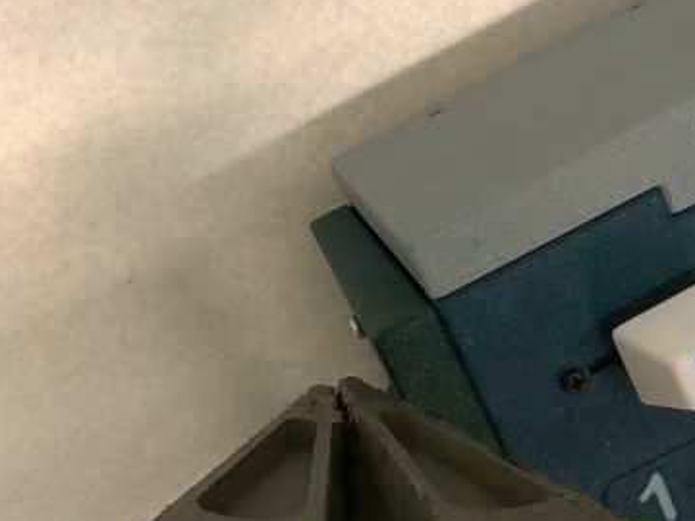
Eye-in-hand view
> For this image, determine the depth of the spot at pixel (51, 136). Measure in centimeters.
About 19 centimeters.
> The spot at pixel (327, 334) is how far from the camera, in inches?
About 8 inches.
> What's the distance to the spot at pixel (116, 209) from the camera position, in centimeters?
About 19 centimeters.
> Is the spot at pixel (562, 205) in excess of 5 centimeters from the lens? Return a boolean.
True
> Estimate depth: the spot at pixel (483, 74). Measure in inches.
About 8 inches.
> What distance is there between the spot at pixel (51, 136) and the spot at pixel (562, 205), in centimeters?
About 12 centimeters.
